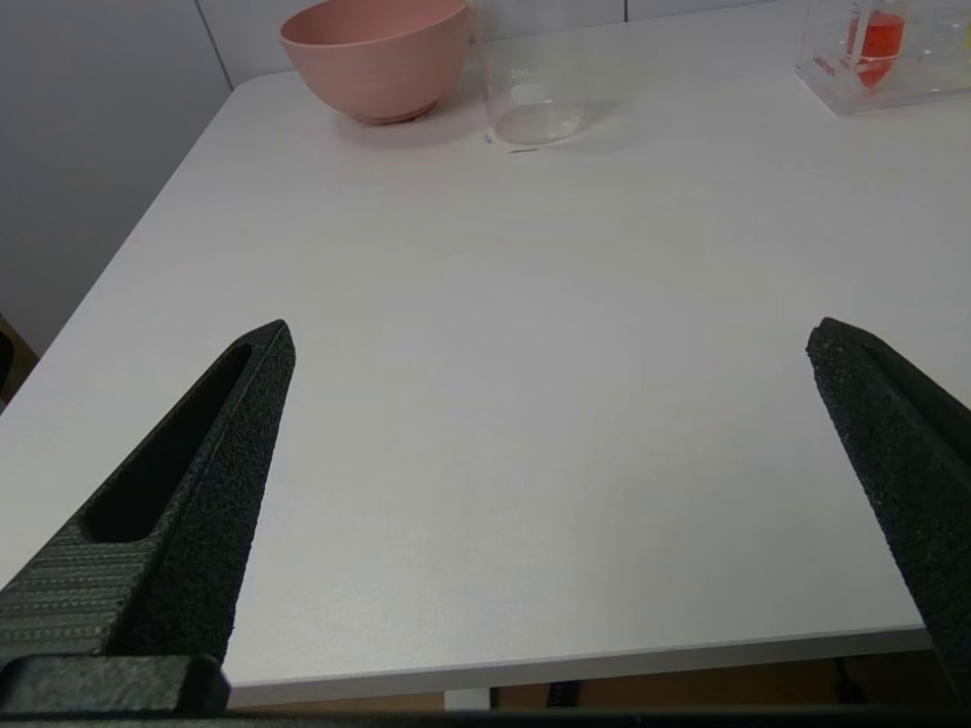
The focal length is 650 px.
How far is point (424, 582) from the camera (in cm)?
23.7
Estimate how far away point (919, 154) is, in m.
0.38
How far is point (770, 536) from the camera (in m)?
0.23
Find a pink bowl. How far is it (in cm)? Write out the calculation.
Position in the image: (374, 49)
Edge pixels: (291, 61), (464, 61)
Size in the image = 464 − 291 = 173 px
Physical size ≈ 12.6 cm
Distance = focal length × physical size / size in the image = 650 × 12.6 / 173 = 47.3 cm
